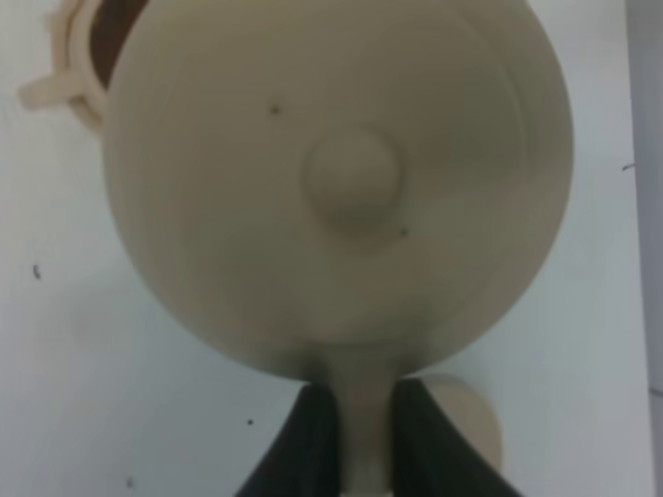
In this image, the depth of the point at <618, 135> is roughly 39.4 cm.
The point at <150, 417> appears at a camera distance of 27.3 cm.
The vector from the point at <618, 135> to the point at <374, 294> has a length of 32.3 cm.
From the look of it, the point at <640, 76> is 40.1 cm from the camera.
The estimated depth of the point at <46, 280> from the camera is 24.2 cm.
The camera is separated from the point at <582, 362> by 41.4 cm.
